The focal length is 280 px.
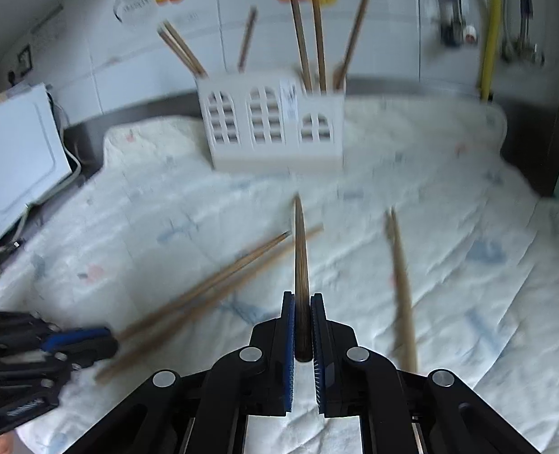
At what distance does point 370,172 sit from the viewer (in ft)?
1.141

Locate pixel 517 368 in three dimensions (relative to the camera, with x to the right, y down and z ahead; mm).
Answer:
(155, 94, 114)

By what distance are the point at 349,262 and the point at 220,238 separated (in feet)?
0.411

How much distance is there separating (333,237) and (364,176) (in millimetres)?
130

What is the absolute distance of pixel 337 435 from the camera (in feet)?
0.382

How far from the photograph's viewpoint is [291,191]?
32.8cm

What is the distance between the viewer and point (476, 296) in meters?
0.170

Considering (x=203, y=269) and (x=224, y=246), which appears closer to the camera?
(x=203, y=269)

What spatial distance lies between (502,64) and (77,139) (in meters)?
0.941

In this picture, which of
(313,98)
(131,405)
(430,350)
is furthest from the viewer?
(313,98)

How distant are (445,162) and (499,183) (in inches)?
3.60

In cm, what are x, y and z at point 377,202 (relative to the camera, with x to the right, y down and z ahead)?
(10.7, -2.7, 29.0)

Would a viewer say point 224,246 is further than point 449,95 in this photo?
No

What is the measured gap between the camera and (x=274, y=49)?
395mm

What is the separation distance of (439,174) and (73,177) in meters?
0.761

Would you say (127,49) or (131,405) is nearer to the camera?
(131,405)

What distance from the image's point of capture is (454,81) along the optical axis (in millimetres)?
354

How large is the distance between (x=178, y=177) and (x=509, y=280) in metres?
0.434

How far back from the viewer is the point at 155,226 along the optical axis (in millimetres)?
301

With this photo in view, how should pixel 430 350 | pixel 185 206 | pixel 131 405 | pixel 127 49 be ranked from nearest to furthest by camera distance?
pixel 131 405
pixel 430 350
pixel 185 206
pixel 127 49

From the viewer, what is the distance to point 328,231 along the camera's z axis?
0.852 ft

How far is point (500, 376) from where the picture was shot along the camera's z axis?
11.6 cm

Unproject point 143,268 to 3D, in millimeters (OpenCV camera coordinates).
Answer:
(-132, 39, 244)
